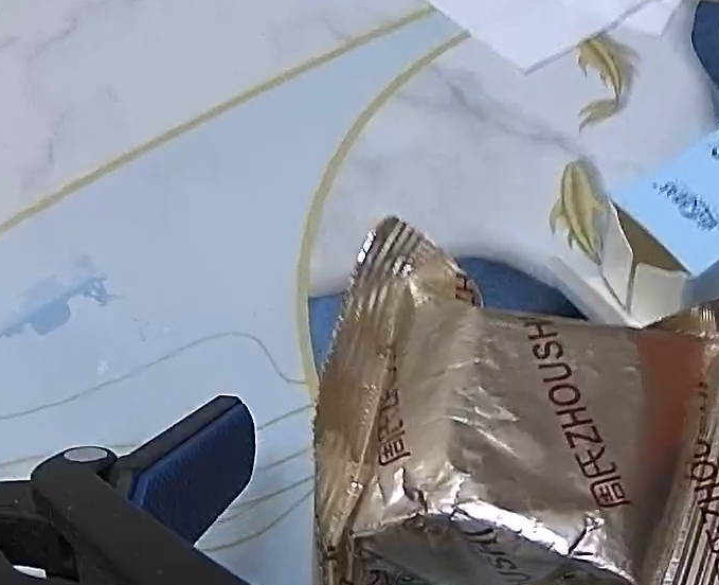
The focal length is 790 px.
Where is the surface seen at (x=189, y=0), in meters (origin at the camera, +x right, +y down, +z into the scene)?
(-0.072, -0.115, 0.301)

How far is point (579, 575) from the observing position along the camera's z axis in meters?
0.127

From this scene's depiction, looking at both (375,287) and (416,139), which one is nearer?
(375,287)

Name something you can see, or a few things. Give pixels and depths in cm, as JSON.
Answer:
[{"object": "gold foil packet", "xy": [520, 461], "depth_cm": 13.6}]

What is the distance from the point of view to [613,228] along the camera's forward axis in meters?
0.198

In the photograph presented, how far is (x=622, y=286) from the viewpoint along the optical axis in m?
0.199

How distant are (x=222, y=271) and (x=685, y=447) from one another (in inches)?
5.24

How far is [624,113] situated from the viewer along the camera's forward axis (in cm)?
24.1

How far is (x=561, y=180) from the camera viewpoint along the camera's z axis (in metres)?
0.227

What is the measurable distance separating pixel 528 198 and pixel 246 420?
0.117 meters

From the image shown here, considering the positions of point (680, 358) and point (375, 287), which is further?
point (375, 287)

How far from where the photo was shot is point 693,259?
167 mm

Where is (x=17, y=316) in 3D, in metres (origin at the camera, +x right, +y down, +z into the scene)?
(-0.102, 0.009, 0.220)

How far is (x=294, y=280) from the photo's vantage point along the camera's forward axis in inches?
8.56

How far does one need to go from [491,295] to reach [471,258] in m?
0.013

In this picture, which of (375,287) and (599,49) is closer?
(375,287)

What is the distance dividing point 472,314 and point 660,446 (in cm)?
4.6

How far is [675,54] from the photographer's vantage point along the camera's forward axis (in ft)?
0.835
